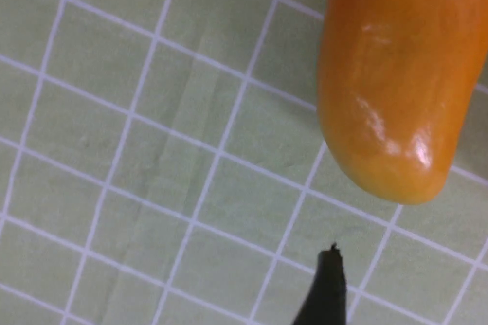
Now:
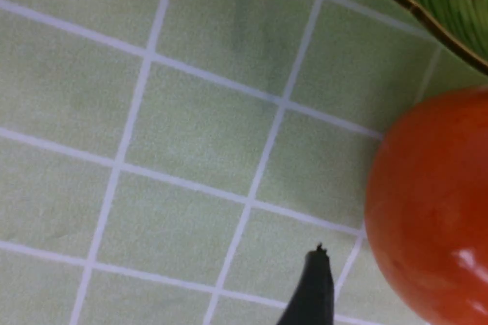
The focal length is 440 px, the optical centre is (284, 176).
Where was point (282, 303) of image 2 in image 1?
[441, 247]
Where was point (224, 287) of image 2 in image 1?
[396, 224]
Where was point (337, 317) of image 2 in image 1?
[484, 266]
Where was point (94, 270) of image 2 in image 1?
[307, 194]
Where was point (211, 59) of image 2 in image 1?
hidden
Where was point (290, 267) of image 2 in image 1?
[451, 214]
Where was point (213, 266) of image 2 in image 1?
[391, 204]
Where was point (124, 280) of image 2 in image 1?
[326, 205]
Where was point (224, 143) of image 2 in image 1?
hidden
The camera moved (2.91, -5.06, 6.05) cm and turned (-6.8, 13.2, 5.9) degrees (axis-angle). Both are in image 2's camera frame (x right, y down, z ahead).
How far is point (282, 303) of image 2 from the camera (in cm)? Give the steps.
Match in image 1: (441, 247)
Lens distortion: small
Without the rotation = (441, 247) rotated by (6.8, -13.2, -5.9) degrees = (336, 181)
Parallax in y = 181 − 303 = -122 px
Pixels from centre = 181 − 176 = 5 px
Depth = (focal length × move down − pixels from centre × move ahead) ÷ parallax = (440 × (-5.06) − 5 × 6.05) ÷ (-122) = (-2226.4 − 30.25) ÷ (-122) = -2256.65 ÷ (-122) = 18.5 cm
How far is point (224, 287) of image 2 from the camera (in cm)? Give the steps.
Match in image 1: (396, 224)
Lens distortion: small
Without the rotation = (396, 224) rotated by (6.8, -13.2, -5.9) degrees = (294, 165)
Parallax in y = 165 − 287 = -122 px
Pixels from centre = 165 − 176 = -11 px
Depth = (focal length × move down − pixels from centre × move ahead) ÷ parallax = (440 × (-5.06) − (-11) × 6.05) ÷ (-122) = (-2226.4 − (-66.55)) ÷ (-122) = -2159.85 ÷ (-122) = 17.7 cm
